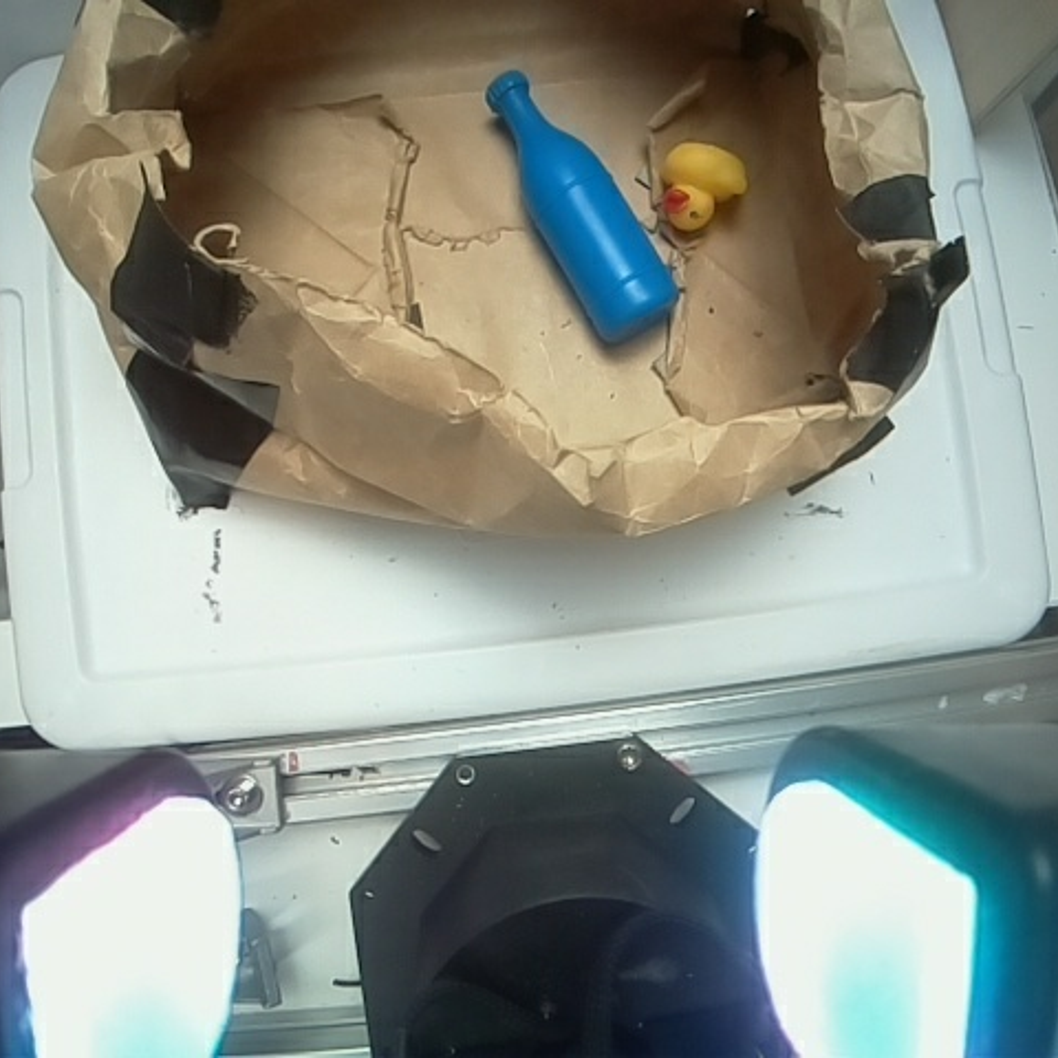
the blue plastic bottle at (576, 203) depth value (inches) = 10.7
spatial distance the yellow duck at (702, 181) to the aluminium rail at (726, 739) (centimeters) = 21.6
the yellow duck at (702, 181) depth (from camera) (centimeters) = 27.4
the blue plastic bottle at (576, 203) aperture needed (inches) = 1.3
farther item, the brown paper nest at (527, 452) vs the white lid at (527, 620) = white lid
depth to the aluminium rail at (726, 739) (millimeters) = 281
